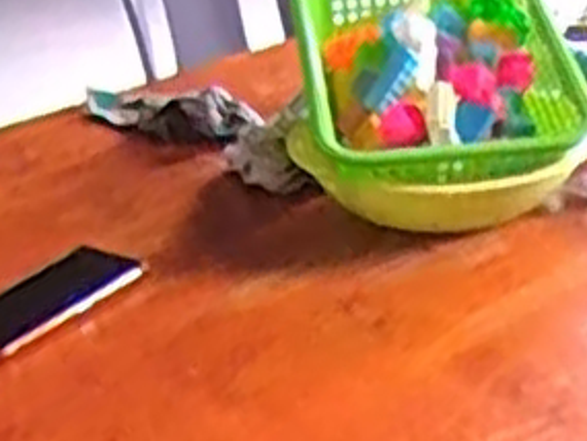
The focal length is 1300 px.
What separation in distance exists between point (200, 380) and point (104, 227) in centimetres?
28.8

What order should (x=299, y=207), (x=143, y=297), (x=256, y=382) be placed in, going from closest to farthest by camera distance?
(x=256, y=382), (x=143, y=297), (x=299, y=207)

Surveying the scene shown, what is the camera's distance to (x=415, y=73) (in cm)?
111.1

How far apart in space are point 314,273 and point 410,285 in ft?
0.27

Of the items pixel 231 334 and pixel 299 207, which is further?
pixel 299 207

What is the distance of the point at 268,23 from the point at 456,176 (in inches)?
56.86

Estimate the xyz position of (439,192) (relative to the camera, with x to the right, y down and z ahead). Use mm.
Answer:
(114, -22, 1033)

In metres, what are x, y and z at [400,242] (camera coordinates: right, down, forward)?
(0.088, 0.018, 1.090)

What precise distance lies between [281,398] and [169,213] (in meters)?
0.35

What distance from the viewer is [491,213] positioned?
1055 millimetres

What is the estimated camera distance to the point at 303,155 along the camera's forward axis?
1137 mm

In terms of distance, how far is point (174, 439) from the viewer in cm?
81.3

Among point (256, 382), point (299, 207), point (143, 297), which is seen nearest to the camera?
point (256, 382)

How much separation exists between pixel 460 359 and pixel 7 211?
0.53 metres

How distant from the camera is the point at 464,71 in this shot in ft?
3.75

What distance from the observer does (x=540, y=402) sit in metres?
0.83

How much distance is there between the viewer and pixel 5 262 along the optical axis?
1111 millimetres

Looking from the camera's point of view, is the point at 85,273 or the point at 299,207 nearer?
the point at 85,273

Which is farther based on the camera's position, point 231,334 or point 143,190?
point 143,190

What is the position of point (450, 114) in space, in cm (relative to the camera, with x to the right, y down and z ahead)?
(12.9, -8.8, 108.3)

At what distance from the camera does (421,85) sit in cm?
110.4

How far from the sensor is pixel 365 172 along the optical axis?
1.03 m

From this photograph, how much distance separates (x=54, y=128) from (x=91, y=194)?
22.3 cm
